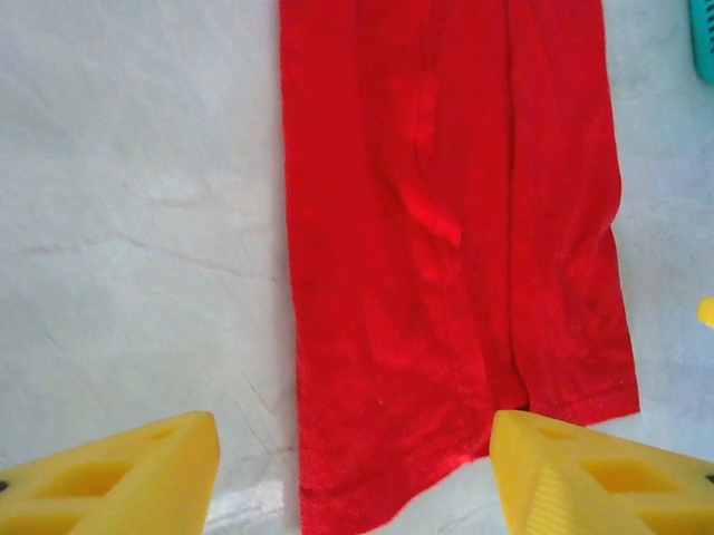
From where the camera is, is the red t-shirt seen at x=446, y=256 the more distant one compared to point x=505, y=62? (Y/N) N.
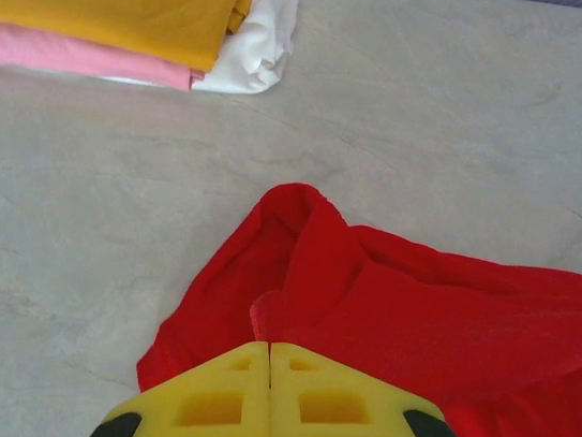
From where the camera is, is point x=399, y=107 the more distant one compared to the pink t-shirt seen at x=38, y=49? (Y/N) Y.
